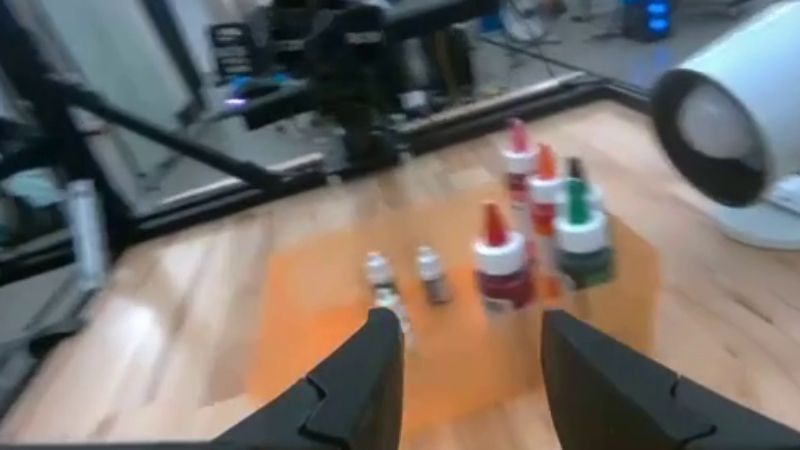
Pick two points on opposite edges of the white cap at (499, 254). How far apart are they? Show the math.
Real size ~ 2.7 cm
Opposite edges: (476, 259), (524, 250)
Size in the image = sqrt((524 - 476)**2 + (259 - 250)**2) = 49 px
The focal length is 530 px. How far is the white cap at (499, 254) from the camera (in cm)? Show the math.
Depth = focal length * real size / size in the image = 530 * 2.7 / 49 = 29.2 cm
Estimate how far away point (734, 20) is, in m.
3.967
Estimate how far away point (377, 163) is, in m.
0.759
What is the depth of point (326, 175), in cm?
75.7
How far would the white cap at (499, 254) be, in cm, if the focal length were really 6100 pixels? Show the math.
Depth = focal length * real size / size in the image = 6100 * 2.7 / 49 = 336.1 cm
